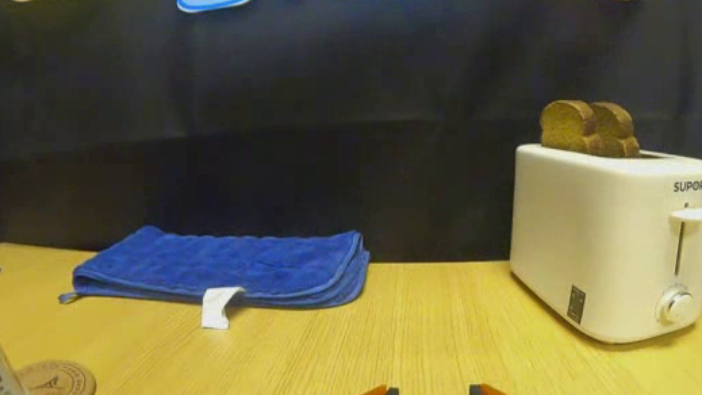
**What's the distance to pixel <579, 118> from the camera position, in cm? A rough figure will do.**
About 33cm from the camera.

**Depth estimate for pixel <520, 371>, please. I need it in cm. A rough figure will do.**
26cm, roughly.

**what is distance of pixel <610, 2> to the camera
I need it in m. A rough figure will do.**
Somewhere near 0.43m.

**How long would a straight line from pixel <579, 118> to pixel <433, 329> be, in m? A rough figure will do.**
Roughly 0.24m in a straight line.

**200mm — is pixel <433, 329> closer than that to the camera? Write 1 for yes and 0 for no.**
0

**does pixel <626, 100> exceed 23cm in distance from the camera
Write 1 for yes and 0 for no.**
1

